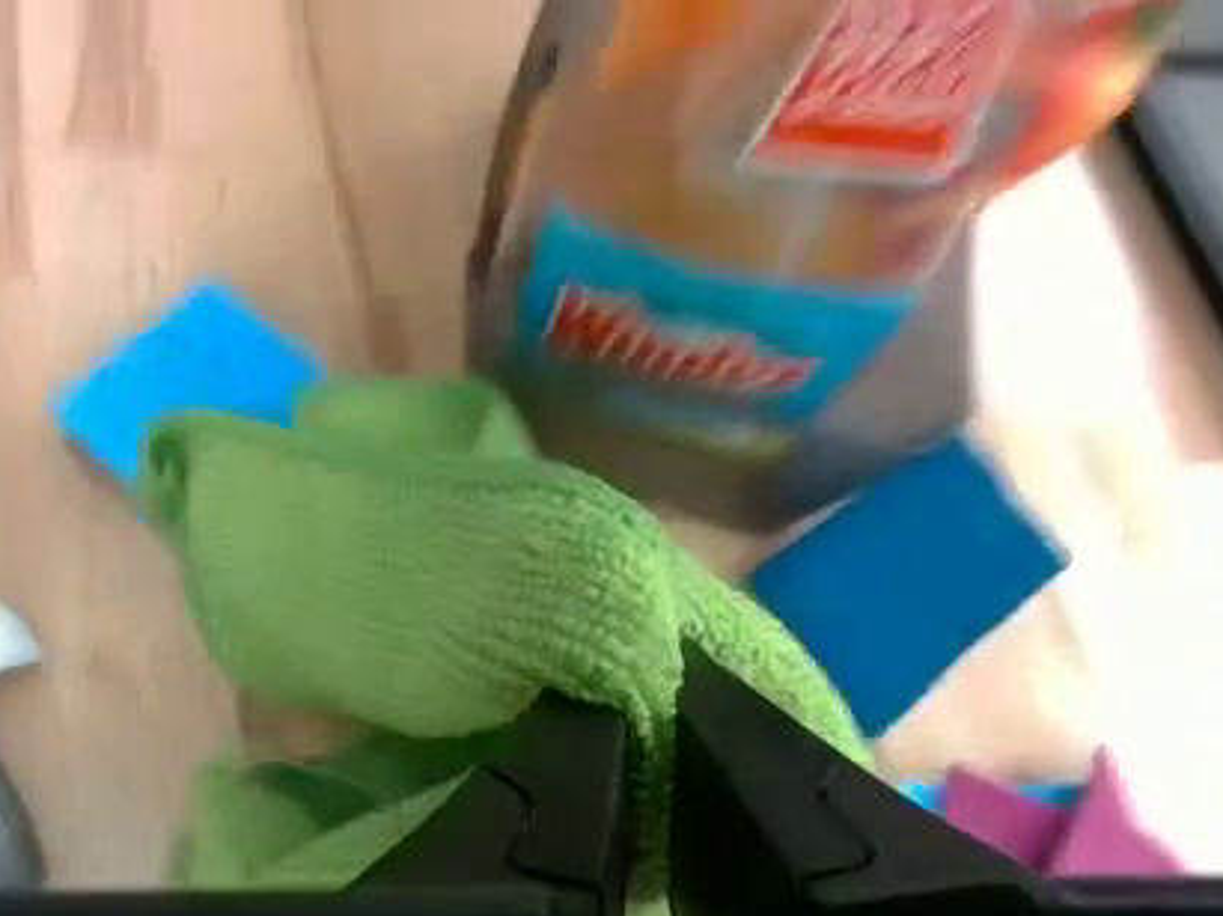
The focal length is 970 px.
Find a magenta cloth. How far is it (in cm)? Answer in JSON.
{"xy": [992, 813], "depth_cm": 27.8}
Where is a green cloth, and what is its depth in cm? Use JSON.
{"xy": [349, 554], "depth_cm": 13.0}
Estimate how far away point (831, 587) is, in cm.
30.5
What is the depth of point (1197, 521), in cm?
36.6
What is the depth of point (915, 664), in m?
0.298
